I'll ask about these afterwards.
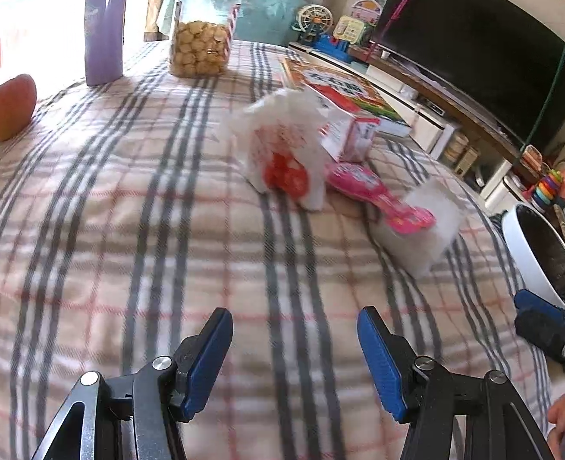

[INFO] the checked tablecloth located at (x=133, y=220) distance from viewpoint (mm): 146
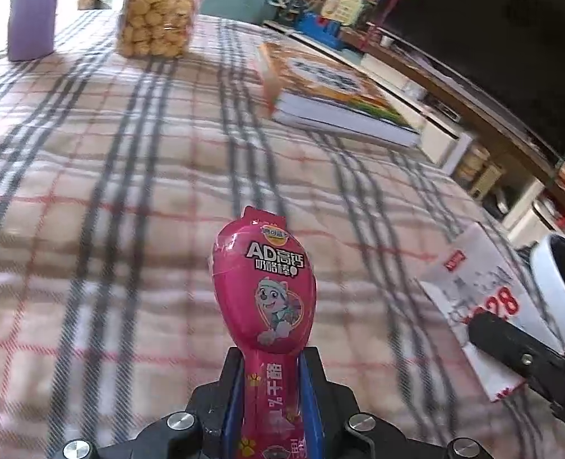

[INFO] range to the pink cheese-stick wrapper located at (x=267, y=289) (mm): 115
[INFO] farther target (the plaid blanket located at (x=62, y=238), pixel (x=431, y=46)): pixel (x=431, y=46)
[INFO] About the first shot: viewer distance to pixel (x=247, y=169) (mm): 181
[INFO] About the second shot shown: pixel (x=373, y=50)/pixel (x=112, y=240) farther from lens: pixel (x=373, y=50)
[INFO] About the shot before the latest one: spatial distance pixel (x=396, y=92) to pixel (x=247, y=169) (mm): 1405
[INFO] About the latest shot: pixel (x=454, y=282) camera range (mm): 177
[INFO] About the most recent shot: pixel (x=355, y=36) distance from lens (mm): 1379
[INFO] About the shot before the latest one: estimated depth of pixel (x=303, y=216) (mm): 180
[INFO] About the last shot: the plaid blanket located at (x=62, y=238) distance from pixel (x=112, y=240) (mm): 25
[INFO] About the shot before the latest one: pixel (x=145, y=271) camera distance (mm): 134
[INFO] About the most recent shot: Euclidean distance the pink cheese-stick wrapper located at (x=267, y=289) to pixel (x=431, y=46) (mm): 1638
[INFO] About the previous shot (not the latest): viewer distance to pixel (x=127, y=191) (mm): 156
